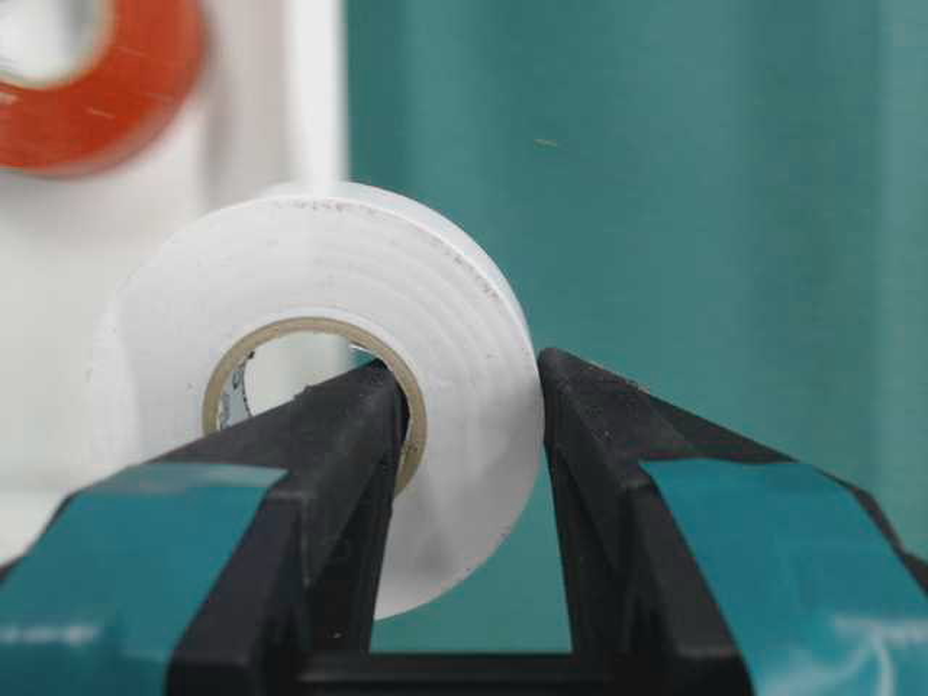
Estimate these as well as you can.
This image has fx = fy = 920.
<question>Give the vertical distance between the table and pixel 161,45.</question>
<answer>2.1cm</answer>
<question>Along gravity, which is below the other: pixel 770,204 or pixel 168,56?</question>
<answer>Pixel 770,204</answer>
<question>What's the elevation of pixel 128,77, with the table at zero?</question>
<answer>2.0cm</answer>
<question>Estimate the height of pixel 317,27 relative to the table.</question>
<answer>4.2cm</answer>
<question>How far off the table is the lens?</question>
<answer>23.5cm</answer>
